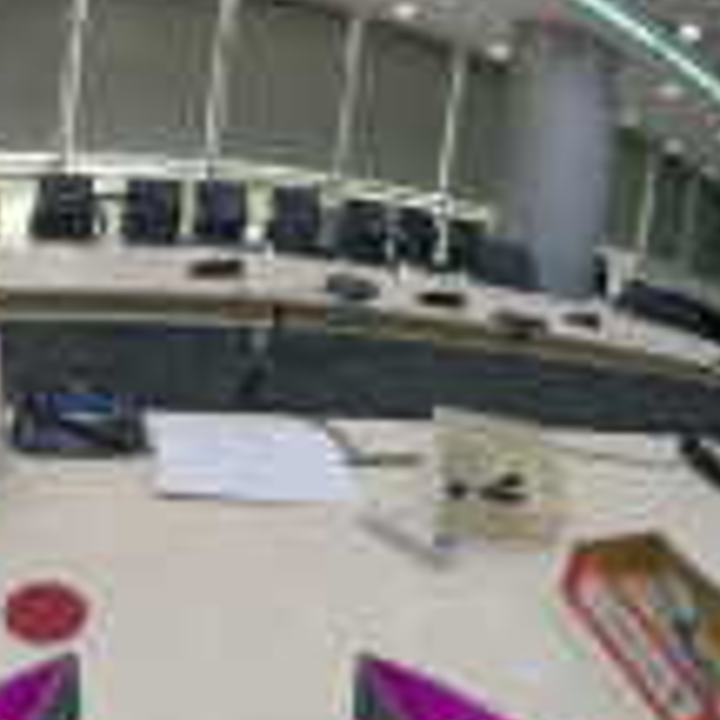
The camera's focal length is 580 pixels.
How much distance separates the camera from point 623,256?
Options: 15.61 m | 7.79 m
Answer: 7.79 m
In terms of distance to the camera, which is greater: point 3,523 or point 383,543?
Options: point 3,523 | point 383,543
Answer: point 383,543
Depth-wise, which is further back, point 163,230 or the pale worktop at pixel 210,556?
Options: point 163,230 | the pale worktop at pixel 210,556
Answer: point 163,230
